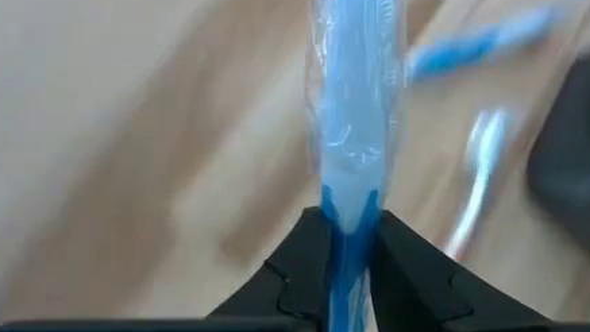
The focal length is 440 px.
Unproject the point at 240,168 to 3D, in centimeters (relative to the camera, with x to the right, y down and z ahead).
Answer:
(-2.4, 0.1, 19.4)

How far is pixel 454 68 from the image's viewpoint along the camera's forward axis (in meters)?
0.244

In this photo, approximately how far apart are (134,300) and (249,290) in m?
0.127

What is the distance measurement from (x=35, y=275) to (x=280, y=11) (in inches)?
5.85

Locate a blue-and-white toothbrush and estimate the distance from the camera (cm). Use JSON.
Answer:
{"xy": [354, 76], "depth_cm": 8.5}

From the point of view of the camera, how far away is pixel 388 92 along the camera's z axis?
0.285 feet

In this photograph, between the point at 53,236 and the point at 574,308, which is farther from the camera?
the point at 574,308

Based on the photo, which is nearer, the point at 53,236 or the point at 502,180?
the point at 53,236

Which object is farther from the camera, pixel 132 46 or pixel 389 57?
pixel 132 46

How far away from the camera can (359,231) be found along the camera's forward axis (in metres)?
0.095

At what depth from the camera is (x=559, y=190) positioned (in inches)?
9.88

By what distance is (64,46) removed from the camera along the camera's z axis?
168 mm

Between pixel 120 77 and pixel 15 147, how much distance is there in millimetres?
46

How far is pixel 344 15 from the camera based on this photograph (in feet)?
0.269

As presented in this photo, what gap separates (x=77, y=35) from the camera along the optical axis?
17.0cm

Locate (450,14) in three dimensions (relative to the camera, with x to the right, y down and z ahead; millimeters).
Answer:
(88, -86, 244)

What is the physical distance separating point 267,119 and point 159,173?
53 mm

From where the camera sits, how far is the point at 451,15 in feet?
0.801
